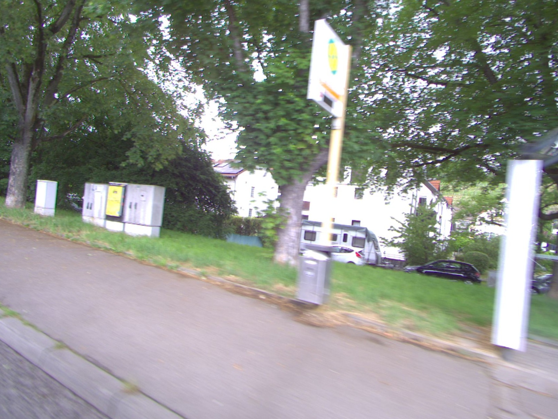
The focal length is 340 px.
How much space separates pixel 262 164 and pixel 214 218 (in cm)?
1198

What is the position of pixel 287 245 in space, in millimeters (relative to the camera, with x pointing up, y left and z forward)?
(-756, -182, 7504)

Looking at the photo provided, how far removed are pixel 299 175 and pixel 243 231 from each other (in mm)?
19407

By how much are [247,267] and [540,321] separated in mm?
5237

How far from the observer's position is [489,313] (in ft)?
19.3

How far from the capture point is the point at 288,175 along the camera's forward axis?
6.93 meters

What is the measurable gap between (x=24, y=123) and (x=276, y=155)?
1021 cm

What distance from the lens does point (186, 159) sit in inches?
704

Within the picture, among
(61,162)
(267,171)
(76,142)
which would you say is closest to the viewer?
(267,171)

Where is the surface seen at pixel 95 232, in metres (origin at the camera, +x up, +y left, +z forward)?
(-0.56, 4.57, 8.86)

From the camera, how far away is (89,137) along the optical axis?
693 inches

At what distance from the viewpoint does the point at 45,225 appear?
9.51m

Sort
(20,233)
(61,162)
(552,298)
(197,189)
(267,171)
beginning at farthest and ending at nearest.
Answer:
1. (197,189)
2. (61,162)
3. (552,298)
4. (20,233)
5. (267,171)

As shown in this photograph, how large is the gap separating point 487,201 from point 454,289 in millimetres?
17350

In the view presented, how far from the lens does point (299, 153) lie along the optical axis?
7.03 meters

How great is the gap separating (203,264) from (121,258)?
1694mm

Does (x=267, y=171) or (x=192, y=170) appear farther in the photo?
(x=192, y=170)

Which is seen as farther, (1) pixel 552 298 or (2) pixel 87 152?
(2) pixel 87 152

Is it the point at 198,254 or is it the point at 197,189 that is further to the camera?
the point at 197,189

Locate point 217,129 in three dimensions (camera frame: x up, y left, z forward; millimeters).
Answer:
(2140, 1706, 9702)

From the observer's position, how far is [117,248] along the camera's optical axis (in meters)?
7.54

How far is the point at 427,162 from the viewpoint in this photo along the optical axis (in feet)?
48.1

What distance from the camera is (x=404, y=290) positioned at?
7.06 meters
